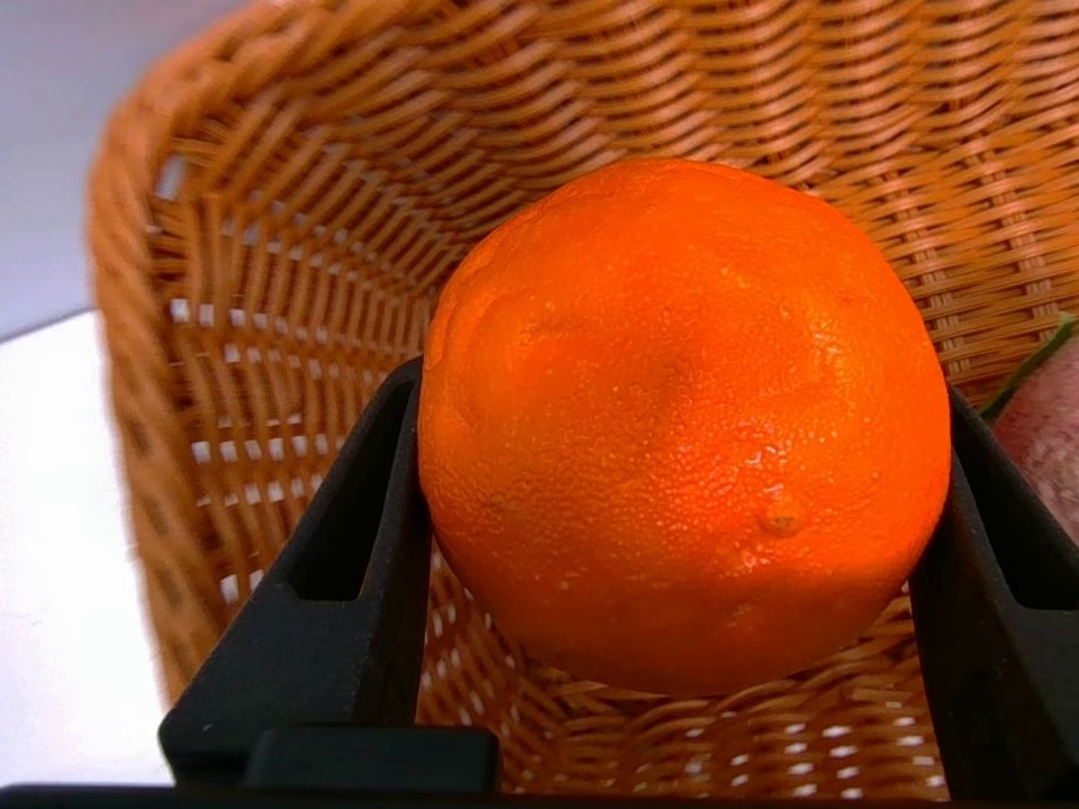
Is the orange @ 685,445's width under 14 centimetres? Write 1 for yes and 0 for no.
1
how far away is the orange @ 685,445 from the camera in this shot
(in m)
Roughly 0.070 metres.
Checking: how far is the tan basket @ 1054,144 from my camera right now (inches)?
It's about 7.0 inches away.
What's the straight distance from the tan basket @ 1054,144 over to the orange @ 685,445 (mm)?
Close to 164 millimetres.
